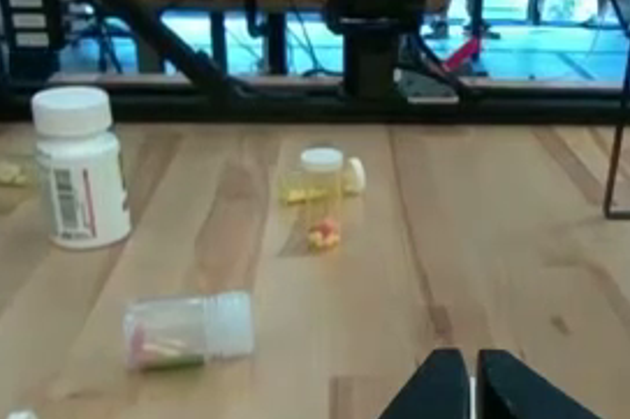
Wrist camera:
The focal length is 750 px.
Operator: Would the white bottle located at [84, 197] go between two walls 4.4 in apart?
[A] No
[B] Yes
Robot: [B] Yes
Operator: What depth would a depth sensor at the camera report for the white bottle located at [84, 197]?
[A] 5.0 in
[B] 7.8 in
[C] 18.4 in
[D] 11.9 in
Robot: [C] 18.4 in
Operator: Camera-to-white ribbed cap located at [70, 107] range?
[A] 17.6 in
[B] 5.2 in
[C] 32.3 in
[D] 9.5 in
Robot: [A] 17.6 in
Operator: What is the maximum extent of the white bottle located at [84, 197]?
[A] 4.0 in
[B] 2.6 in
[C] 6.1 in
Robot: [A] 4.0 in
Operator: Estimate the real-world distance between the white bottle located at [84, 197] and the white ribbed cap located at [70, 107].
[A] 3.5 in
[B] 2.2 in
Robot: [B] 2.2 in
